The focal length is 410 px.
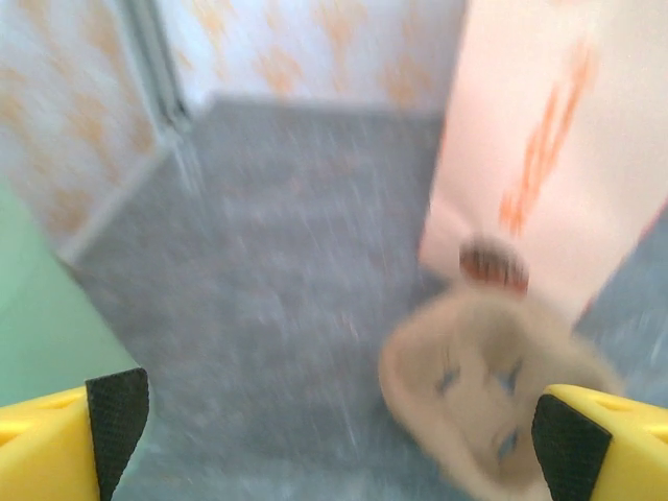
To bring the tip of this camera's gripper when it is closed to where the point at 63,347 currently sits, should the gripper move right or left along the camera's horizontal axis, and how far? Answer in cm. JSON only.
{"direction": "left", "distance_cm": 10.7}

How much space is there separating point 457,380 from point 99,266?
0.27 m

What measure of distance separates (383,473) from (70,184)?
387 millimetres

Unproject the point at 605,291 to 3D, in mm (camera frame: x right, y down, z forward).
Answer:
(199, 29, 293)

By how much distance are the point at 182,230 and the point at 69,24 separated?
0.23m

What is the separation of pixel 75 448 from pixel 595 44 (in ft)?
0.68

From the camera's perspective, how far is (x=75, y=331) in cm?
17.1

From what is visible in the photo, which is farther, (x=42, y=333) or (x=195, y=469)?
(x=195, y=469)

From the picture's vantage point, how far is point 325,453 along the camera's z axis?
0.22 metres

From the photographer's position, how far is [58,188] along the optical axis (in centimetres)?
38.8

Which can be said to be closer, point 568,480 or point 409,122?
point 568,480

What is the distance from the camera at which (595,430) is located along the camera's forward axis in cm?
7.4

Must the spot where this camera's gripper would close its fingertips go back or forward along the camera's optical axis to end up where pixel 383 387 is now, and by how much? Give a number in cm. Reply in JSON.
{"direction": "forward", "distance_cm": 11.0}

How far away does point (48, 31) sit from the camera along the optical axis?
356 mm

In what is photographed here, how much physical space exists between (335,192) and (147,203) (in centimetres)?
16.9

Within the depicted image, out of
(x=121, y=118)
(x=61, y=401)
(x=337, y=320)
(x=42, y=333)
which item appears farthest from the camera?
(x=121, y=118)

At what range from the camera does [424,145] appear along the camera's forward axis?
424 millimetres

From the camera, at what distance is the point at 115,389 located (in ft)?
0.28

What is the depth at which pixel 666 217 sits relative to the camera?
34.4 centimetres

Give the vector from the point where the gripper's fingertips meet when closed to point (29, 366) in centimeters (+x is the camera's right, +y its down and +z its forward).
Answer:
(-10.9, 0.7, 5.2)

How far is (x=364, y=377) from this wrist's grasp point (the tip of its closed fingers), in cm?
16.4

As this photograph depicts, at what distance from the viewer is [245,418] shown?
0.771 feet

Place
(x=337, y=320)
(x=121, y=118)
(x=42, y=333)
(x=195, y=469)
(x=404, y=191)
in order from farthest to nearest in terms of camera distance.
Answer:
(x=121, y=118), (x=404, y=191), (x=337, y=320), (x=195, y=469), (x=42, y=333)

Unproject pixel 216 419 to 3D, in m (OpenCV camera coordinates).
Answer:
(-0.065, 0.096, 0.235)

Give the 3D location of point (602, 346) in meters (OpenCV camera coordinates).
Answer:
(0.177, 0.061, 0.263)

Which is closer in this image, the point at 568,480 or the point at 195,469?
the point at 568,480

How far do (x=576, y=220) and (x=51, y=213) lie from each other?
423 mm
